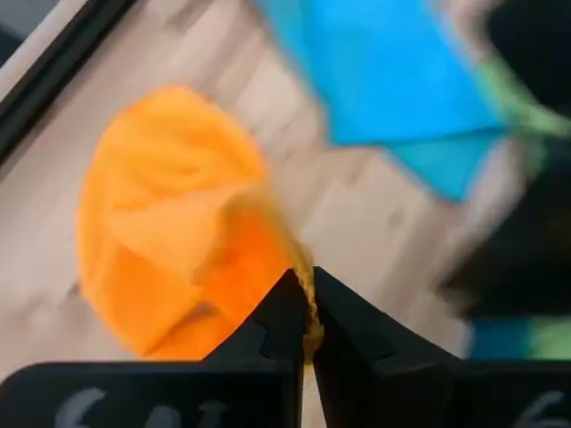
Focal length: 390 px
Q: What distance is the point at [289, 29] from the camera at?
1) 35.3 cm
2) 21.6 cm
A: 1
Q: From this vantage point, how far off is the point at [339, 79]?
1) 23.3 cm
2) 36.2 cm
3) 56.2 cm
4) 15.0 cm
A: 2
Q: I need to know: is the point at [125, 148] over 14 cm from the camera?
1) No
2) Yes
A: 2
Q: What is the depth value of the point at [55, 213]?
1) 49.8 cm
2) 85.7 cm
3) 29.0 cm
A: 3
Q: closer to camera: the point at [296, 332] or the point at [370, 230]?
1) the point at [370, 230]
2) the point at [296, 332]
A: 2
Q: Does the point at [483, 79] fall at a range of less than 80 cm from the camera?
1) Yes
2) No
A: 1
